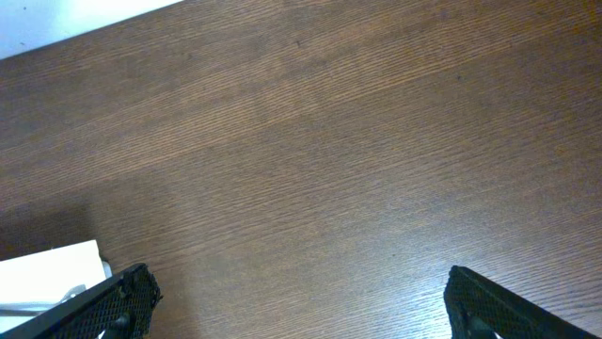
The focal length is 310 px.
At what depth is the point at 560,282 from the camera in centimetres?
28.9

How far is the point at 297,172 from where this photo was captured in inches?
12.01

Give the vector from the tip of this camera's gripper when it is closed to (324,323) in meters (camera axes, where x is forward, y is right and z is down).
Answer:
(0.206, 0.027, 0.119)

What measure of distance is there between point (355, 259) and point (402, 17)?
9.65 inches

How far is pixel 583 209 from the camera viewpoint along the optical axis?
290mm

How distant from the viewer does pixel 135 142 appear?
1.029 feet

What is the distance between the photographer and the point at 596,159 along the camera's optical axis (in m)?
0.290

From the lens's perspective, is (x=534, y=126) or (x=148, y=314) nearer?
(x=148, y=314)

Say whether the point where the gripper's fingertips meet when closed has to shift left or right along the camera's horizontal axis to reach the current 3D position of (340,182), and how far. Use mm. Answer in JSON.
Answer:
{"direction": "right", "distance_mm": 42}

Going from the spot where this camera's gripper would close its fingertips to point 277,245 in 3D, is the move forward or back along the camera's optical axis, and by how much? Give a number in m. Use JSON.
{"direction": "forward", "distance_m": 0.210}

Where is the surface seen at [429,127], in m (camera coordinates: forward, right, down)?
(0.299, 0.129, -0.040)

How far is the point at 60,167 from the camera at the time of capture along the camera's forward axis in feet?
1.040

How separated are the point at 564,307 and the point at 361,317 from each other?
19.2cm

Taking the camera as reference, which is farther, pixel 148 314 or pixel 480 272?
pixel 480 272

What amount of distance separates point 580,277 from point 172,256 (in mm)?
398

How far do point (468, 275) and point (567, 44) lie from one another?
13.24 inches

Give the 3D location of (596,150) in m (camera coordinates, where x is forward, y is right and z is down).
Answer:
(0.290, 0.286, -0.017)

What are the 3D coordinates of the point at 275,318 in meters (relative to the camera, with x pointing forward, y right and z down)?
(0.303, -0.023, 0.150)

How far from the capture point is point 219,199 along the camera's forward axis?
0.308 meters

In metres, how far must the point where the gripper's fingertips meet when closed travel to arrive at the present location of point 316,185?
0.210

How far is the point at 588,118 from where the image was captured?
0.956ft

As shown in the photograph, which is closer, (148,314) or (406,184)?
(148,314)

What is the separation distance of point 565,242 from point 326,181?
0.236 meters

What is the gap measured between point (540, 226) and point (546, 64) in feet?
0.517

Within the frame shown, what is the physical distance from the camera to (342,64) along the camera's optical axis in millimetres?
305
